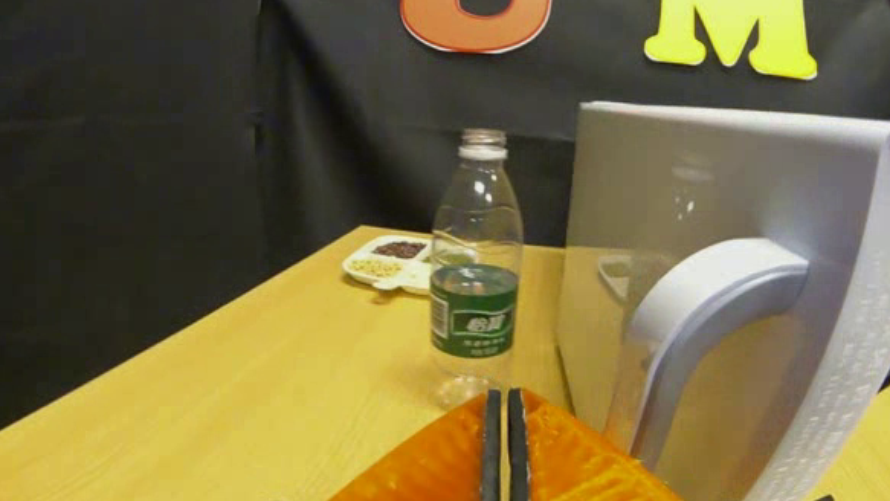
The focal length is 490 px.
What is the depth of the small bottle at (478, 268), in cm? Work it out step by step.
Actual span ≈ 5.6 cm
Edge pixels: (432, 268), (521, 268)
Span in pixels = 521 - 432 = 89 px
Distance from the camera = focal length * actual span / span in pixels = 490 * 5.6 / 89 = 30.8 cm
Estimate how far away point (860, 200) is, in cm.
8.9
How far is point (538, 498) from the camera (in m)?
0.082
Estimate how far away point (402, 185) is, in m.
0.817
